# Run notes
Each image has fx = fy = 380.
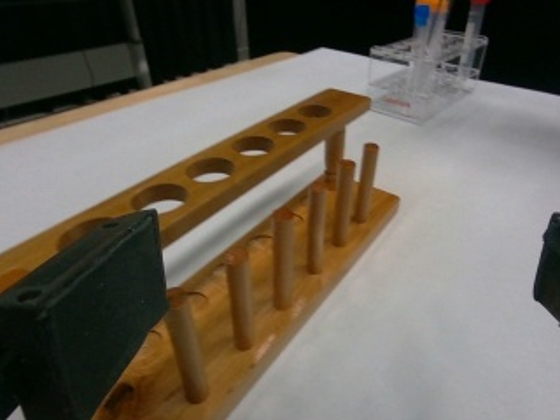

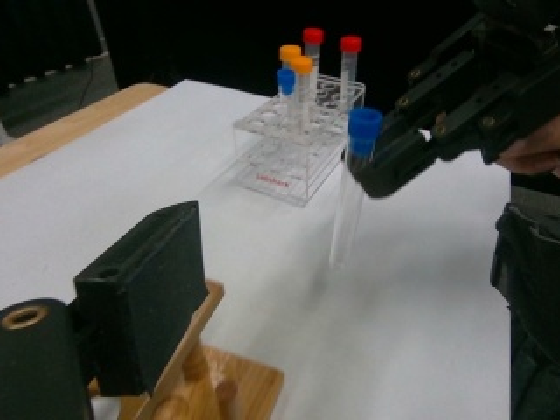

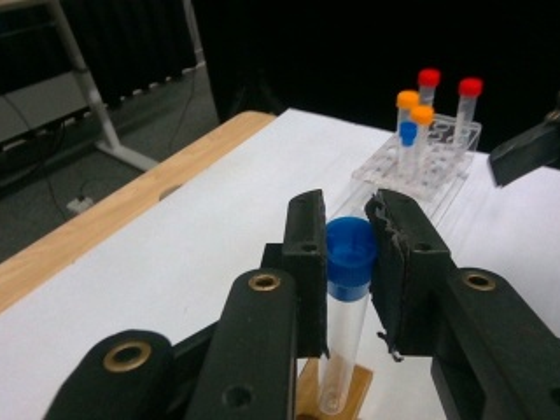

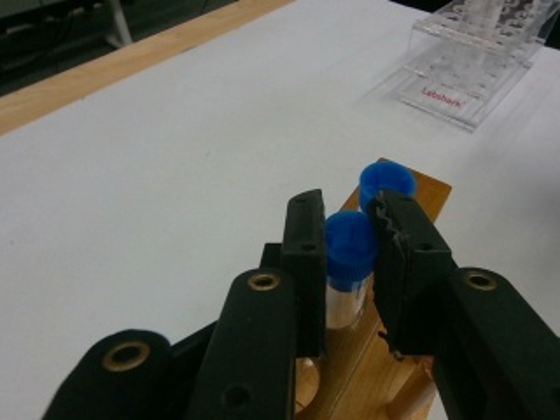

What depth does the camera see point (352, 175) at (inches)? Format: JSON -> {"estimate_in": 11.3}
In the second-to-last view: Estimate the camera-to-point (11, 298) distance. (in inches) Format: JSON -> {"estimate_in": 16.1}
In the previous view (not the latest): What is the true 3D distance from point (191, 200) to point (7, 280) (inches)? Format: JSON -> {"estimate_in": 8.2}
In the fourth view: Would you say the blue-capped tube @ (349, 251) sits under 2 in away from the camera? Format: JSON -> {"estimate": false}
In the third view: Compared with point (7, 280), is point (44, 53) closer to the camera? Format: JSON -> {"estimate": false}
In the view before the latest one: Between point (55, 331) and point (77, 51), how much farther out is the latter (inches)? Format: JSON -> {"estimate_in": 47.2}
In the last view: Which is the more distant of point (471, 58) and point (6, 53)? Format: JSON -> {"estimate": "point (6, 53)"}
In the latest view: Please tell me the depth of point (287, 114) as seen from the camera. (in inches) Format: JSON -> {"estimate_in": 13.5}
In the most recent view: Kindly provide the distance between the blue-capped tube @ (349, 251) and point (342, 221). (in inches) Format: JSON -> {"estimate_in": 0.3}
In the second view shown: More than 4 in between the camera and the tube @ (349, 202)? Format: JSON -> {"estimate": true}
